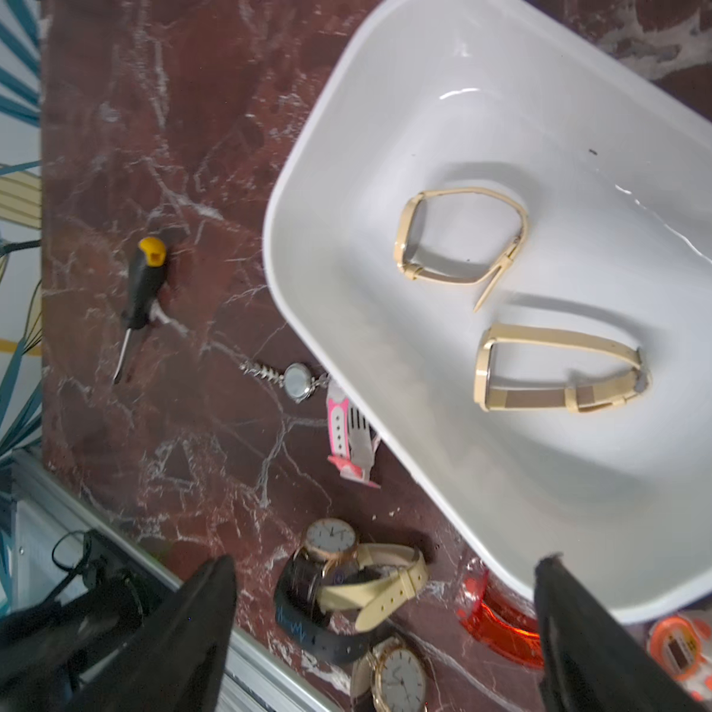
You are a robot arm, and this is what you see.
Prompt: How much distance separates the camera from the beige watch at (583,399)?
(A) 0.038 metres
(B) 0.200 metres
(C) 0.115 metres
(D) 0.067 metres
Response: B

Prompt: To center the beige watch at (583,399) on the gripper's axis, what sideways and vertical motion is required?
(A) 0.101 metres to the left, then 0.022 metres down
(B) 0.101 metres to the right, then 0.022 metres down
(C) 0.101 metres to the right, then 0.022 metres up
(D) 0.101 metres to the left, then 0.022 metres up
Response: B

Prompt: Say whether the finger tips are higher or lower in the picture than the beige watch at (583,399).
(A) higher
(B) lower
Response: B

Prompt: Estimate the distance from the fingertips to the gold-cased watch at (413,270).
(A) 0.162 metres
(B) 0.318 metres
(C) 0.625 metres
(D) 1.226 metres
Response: A

